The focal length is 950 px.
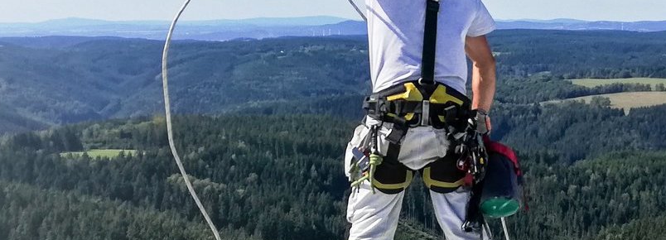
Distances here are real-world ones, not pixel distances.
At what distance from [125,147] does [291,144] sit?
12451 mm

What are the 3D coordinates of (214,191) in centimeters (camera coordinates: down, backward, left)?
(450, -6129, 734)

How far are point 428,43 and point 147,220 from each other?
48172 millimetres

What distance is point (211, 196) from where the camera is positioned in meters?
59.7

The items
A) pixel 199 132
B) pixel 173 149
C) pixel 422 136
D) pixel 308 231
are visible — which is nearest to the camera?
pixel 422 136

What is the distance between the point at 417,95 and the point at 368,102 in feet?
1.12

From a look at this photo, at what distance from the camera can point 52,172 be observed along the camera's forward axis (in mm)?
64294

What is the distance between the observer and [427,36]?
5.10 metres

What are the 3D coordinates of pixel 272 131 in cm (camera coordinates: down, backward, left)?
(88, -7664, 468)

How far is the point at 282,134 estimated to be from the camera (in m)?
75.8

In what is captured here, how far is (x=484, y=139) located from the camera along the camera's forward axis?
5.38 meters

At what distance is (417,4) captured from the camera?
5.10m

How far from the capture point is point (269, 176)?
66789mm

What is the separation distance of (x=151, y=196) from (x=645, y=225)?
128 ft

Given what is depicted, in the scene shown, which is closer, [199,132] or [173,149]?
[173,149]

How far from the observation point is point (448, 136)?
517cm

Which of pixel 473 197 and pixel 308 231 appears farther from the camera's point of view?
pixel 308 231

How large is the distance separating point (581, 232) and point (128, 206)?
110 feet

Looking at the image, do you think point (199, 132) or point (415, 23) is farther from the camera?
point (199, 132)

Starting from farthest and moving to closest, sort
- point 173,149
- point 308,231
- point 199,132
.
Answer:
point 199,132 → point 308,231 → point 173,149

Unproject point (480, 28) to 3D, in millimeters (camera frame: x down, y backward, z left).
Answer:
(-524, -5395, -842)

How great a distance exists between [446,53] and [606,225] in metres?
71.2

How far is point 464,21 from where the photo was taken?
522 cm
